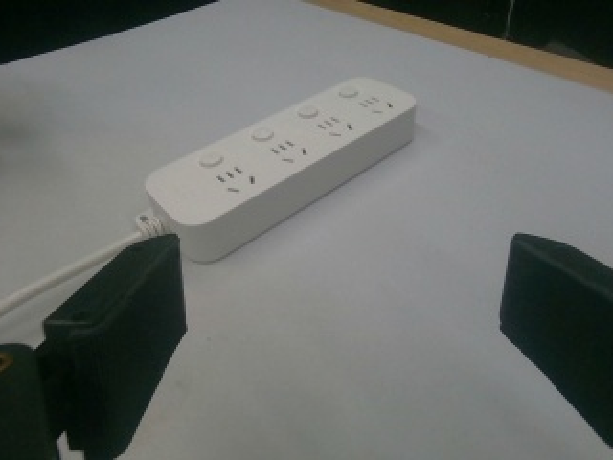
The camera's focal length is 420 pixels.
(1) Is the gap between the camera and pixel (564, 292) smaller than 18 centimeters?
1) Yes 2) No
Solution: 1) Yes
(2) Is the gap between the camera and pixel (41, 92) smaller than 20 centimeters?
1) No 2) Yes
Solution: 1) No
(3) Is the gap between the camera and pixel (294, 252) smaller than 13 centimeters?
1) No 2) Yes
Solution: 1) No
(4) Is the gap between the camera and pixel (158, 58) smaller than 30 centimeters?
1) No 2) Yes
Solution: 1) No
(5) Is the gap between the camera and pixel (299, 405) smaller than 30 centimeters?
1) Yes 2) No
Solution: 1) Yes
